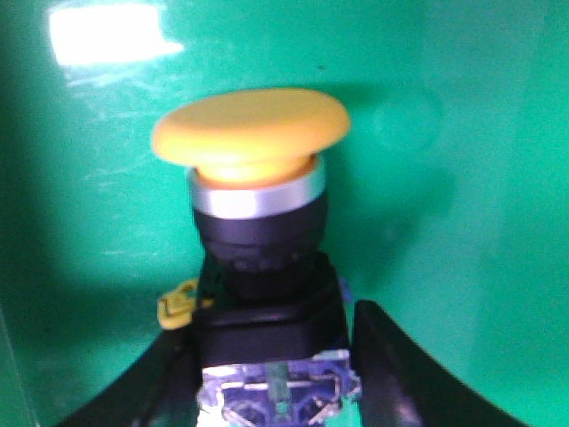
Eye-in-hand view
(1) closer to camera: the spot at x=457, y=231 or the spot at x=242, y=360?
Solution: The spot at x=242, y=360
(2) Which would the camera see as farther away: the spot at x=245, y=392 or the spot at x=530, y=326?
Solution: The spot at x=530, y=326
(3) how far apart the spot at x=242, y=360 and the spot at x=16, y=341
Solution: Around 7.2 cm
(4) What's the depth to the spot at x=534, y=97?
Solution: Around 12.3 cm
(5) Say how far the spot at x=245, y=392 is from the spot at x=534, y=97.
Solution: Around 9.8 cm
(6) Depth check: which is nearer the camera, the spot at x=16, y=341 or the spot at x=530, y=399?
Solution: The spot at x=16, y=341
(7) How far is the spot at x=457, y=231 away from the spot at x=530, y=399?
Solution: Around 6.6 cm
